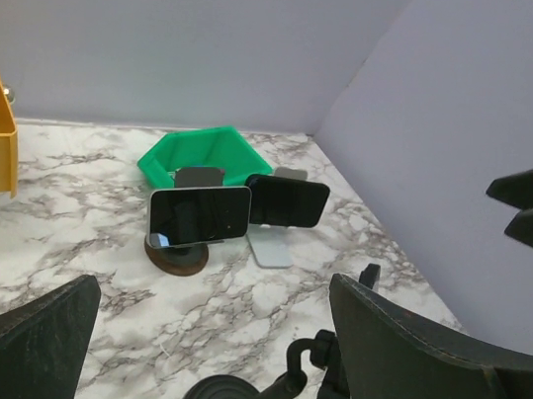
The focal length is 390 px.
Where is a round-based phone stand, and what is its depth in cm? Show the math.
Pixel: (183, 260)
Endpoints: (147, 256), (207, 261)
Size in the image = sqrt((207 - 147)^2 + (261 - 256)^2) = 60 px
Physical size: about 8.6 cm
Depth = focal length * physical size / size in the image = 390 * 8.6 / 60 = 55.9 cm
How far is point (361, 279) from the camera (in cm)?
25.4
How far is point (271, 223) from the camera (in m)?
0.598
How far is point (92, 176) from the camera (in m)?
0.576
